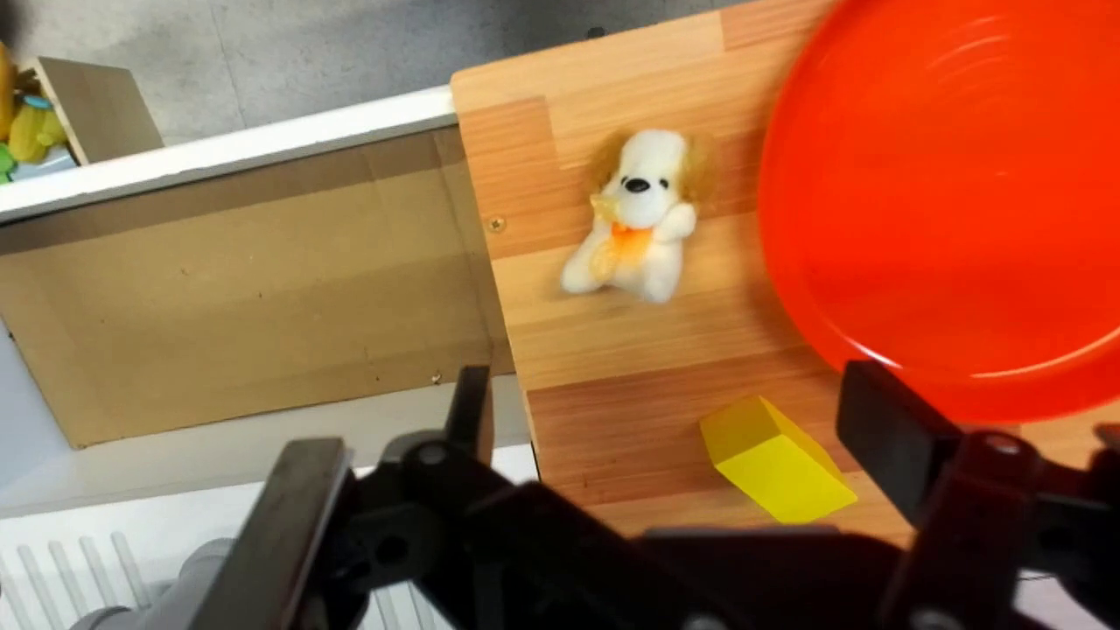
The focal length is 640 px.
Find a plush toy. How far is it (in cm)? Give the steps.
Position in the image: (637, 218)
Endpoints: (622, 287), (664, 131)
Apparent size = sqrt((664 - 622)^2 + (287 - 131)^2) = 162 px
Actual size: about 5.9 cm
Depth = focal length * actual size / apparent size = 640 * 5.9 / 162 = 23.3 cm
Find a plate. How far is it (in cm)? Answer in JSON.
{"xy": [953, 201], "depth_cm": 24.0}
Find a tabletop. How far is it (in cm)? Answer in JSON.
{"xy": [612, 340], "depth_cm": 27.5}
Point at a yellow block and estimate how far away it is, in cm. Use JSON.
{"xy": [778, 459], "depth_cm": 21.4}
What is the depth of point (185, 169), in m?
0.29
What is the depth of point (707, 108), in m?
0.25
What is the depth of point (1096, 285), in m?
0.23
